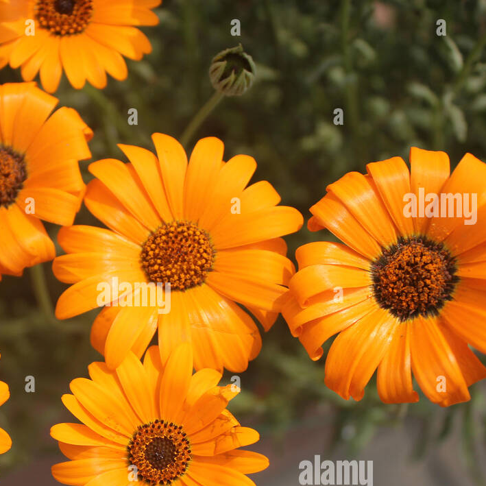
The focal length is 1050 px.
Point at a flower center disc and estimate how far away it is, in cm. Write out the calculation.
Location: (413, 277)
Edge pixels: (375, 299), (451, 256)
Apparent size = √((451 - 375)² + (299 - 256)²) = 87 px
Actual size ≈ 1.7 cm
Distance from the camera = focal length × actual size / apparent size = 1050 × 1.7 / 87 = 20.5 cm
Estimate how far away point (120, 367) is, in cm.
19.6
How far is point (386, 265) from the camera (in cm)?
20.4
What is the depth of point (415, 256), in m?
0.20
